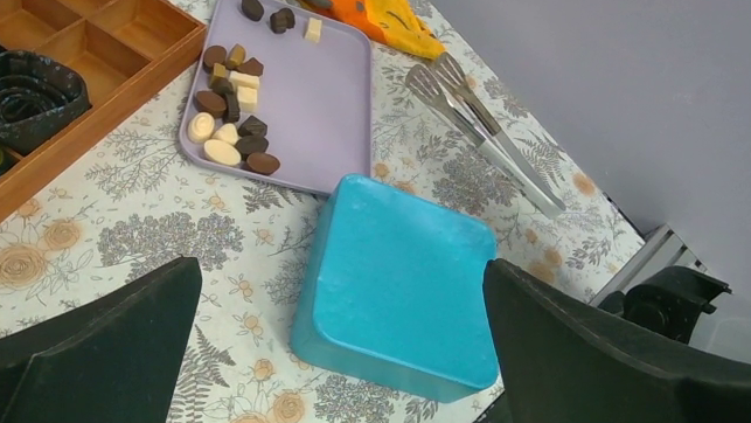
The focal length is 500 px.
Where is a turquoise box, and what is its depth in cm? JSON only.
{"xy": [389, 326], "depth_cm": 43.9}
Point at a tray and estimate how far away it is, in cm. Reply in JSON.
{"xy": [314, 95], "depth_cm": 64.2}
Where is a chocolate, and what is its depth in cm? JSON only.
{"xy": [252, 9], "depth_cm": 66.7}
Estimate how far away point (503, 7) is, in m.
0.86
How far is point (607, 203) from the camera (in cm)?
76.6
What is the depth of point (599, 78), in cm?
78.7
